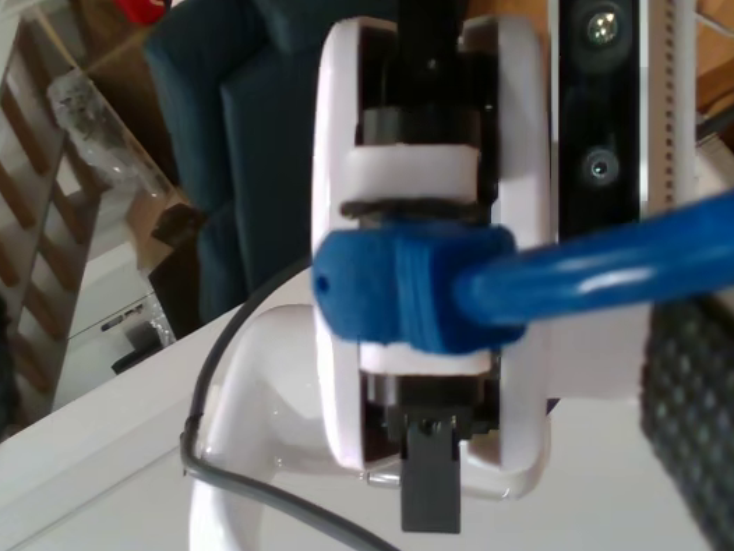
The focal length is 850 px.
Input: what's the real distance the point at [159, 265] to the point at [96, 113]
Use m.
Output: 0.78 m
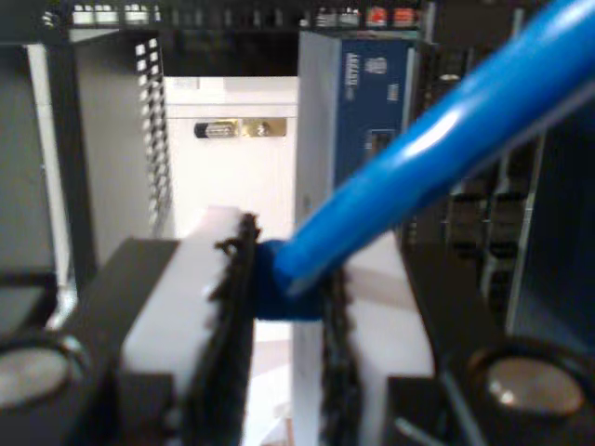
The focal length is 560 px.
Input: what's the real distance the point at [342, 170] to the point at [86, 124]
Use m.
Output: 0.16 m
